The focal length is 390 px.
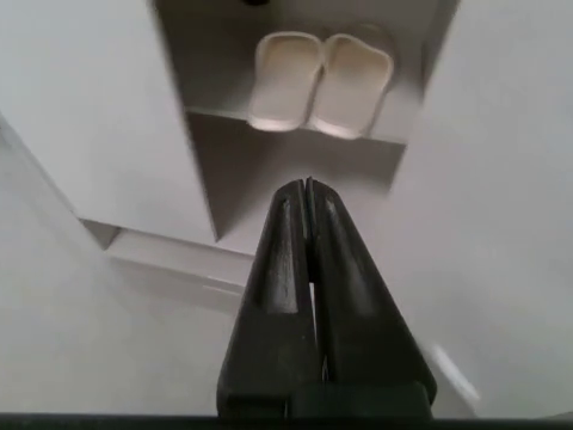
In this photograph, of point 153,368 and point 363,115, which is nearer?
point 363,115

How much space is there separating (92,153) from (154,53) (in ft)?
0.76

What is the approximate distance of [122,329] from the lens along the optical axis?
0.78 m

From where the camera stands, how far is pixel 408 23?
61.6 centimetres

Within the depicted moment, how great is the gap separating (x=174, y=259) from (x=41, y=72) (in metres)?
0.46

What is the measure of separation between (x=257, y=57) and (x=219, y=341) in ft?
1.72

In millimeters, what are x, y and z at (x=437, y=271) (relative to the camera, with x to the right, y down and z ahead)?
(182, 68, 479)

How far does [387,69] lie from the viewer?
1.748ft

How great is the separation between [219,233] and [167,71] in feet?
1.14

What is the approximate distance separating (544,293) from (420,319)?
22.6 centimetres

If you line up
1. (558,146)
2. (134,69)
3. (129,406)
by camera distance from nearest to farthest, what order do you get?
(558,146)
(134,69)
(129,406)

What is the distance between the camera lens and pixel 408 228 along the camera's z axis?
49.0cm

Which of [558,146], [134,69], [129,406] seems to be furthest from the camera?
[129,406]

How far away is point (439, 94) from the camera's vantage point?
355 millimetres

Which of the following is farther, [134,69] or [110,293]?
[110,293]

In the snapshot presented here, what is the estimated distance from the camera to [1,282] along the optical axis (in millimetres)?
832

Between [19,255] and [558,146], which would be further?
[19,255]

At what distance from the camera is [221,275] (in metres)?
0.80

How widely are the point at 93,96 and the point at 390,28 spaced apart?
0.46 metres

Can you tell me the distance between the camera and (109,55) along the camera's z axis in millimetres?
406

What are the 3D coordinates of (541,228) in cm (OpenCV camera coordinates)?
(21.2, 1.1, 33.0)

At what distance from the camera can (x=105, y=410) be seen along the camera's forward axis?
0.70 meters

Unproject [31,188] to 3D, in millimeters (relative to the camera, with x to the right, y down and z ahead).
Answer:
(-639, -68, 963)
